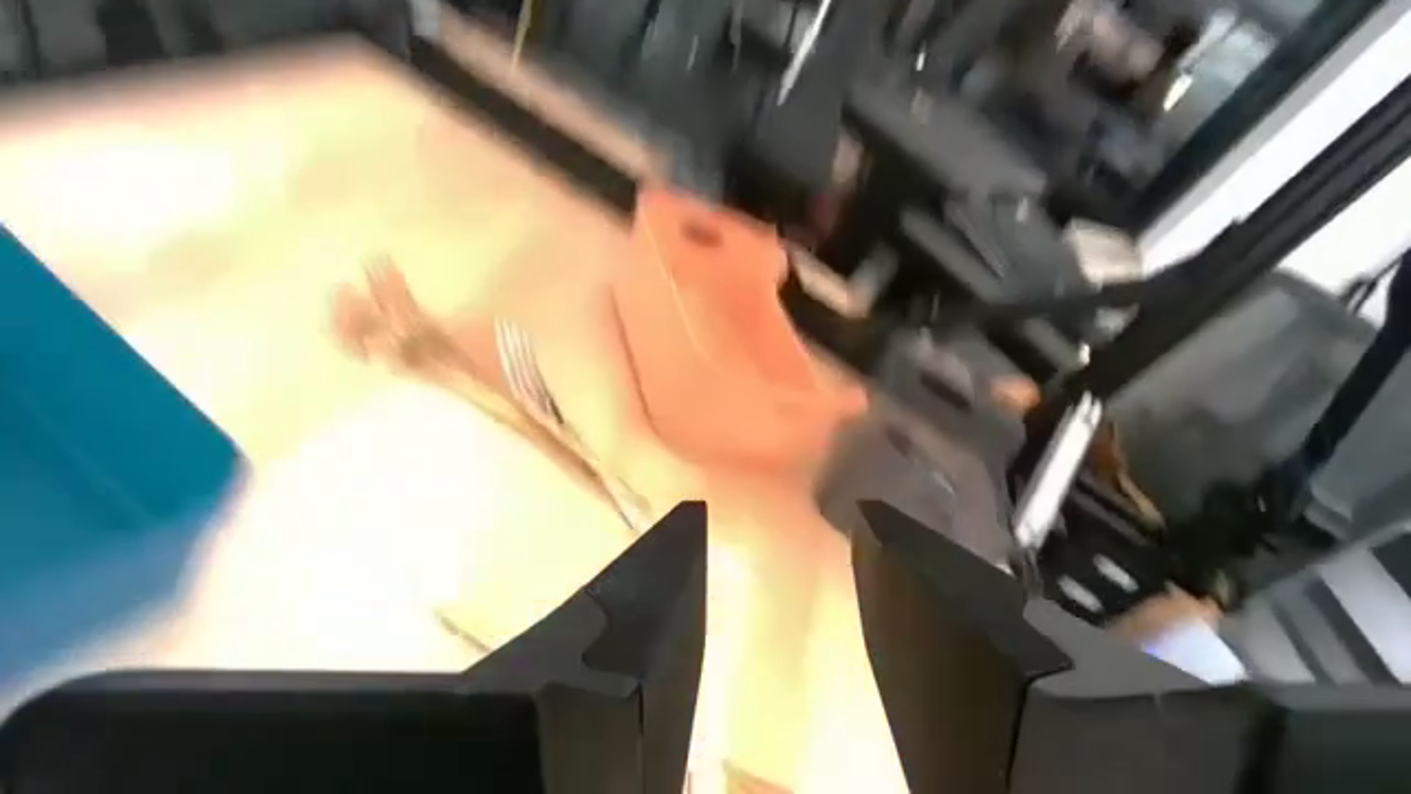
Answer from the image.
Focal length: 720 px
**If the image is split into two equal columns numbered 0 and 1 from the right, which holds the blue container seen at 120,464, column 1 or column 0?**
column 1

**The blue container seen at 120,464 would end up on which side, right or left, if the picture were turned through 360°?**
left

